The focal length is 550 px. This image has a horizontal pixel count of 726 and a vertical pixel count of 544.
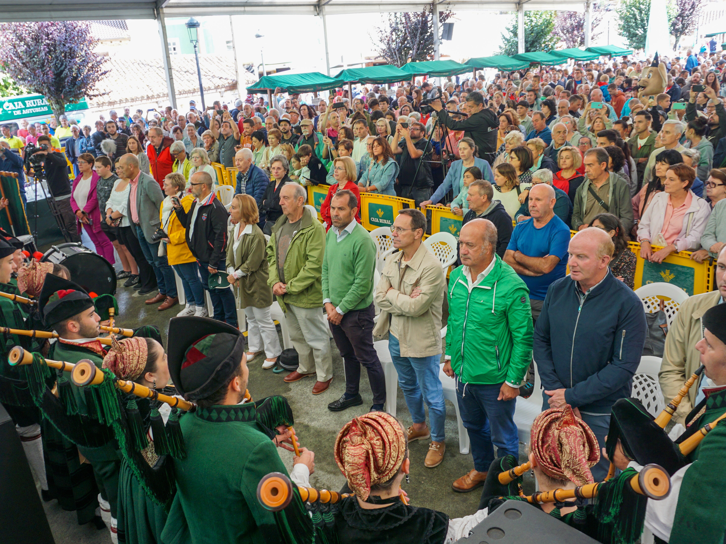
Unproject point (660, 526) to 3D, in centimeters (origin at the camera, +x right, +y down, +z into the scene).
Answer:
(123, 106, 230)

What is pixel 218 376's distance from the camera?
6.23 ft

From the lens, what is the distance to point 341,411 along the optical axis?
4.86 meters

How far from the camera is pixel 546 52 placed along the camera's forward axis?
26575mm

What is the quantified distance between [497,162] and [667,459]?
4996 mm

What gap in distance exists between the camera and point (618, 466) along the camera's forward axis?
1.81m

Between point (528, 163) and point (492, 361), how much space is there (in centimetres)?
305

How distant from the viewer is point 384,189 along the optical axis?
757 cm

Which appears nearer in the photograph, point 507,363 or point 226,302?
point 507,363

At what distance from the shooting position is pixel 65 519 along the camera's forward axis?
12.5 feet

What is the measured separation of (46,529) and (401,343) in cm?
234

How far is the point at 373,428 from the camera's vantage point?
1831 mm

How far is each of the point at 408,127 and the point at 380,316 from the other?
17.8 ft

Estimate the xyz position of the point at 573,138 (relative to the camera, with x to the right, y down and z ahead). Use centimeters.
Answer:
(293, -187, 774)

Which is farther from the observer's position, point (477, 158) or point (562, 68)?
point (562, 68)

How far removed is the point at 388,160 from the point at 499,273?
15.1 feet

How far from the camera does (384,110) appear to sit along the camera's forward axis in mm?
14368

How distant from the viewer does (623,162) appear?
6.37 m

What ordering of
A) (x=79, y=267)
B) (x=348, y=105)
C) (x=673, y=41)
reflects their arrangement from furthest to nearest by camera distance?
(x=673, y=41)
(x=348, y=105)
(x=79, y=267)

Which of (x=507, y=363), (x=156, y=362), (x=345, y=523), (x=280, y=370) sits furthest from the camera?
(x=280, y=370)

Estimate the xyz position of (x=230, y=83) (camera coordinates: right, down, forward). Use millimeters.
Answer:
(-10872, -15457, 44832)

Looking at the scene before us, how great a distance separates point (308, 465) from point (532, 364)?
292cm

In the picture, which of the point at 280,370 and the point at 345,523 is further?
the point at 280,370
